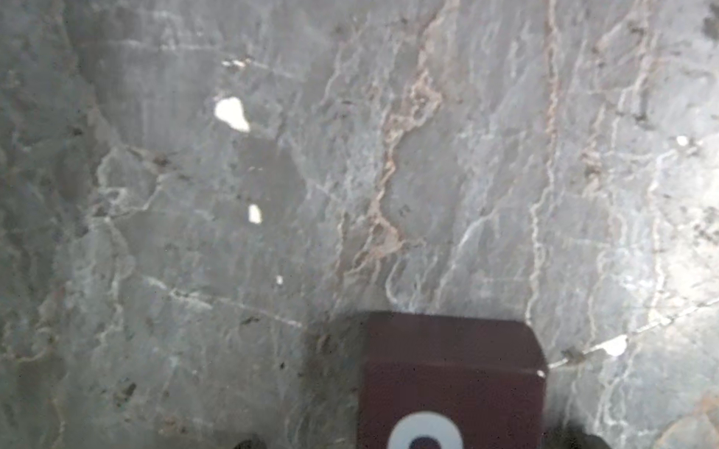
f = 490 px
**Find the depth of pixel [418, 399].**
3.1 in

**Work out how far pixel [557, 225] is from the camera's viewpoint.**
3.2 in

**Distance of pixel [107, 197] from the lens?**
3.5 in

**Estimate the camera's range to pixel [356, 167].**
3.3 in

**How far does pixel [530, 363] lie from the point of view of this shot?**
3.0 in

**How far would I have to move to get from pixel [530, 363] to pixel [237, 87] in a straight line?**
2.5 in

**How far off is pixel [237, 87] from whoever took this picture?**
3.2 in

